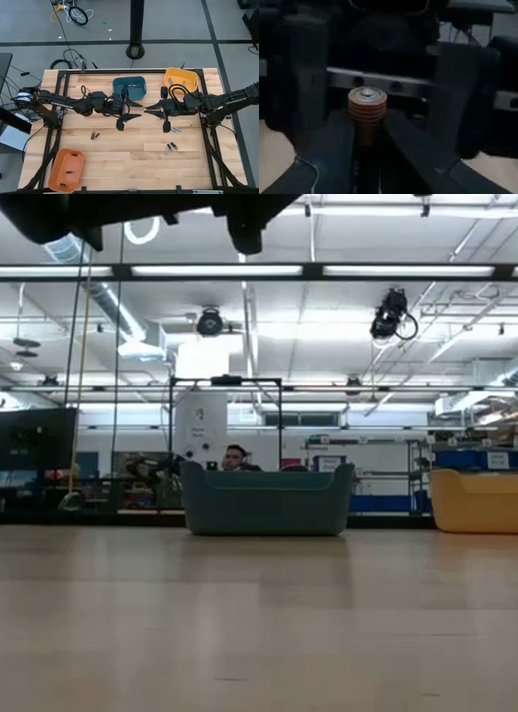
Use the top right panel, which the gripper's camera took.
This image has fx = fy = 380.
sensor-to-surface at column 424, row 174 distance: 7 cm
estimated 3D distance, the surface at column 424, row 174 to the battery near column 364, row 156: 3 cm
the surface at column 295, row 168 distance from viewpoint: 7 cm
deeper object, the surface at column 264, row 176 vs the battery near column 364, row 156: The surface at column 264, row 176
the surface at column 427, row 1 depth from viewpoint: 19 cm
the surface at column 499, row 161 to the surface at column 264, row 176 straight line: 39 cm
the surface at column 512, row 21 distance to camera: 418 cm
